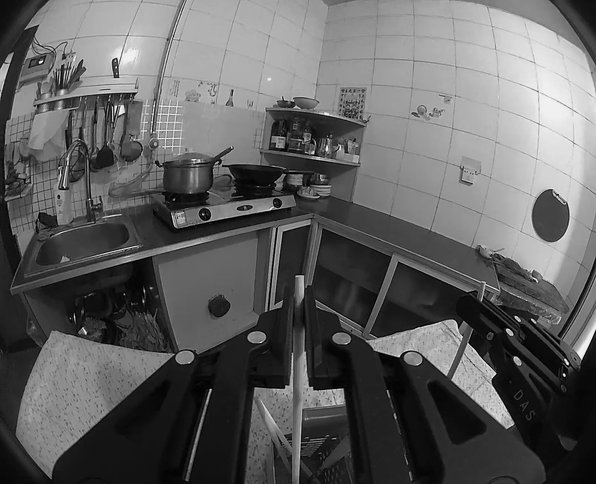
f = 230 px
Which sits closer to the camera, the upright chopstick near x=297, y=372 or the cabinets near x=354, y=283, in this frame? upright chopstick
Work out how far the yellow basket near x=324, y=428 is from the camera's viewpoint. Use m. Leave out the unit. 0.16
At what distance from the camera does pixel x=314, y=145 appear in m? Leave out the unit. 1.53
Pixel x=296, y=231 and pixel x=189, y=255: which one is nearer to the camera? pixel x=189, y=255
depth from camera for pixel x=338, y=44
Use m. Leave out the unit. 1.49
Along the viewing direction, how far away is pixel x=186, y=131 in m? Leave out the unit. 1.12
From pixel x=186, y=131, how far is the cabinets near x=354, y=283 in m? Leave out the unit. 1.34
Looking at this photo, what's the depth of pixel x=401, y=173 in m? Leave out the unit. 1.48
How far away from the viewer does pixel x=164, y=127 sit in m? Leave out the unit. 1.00
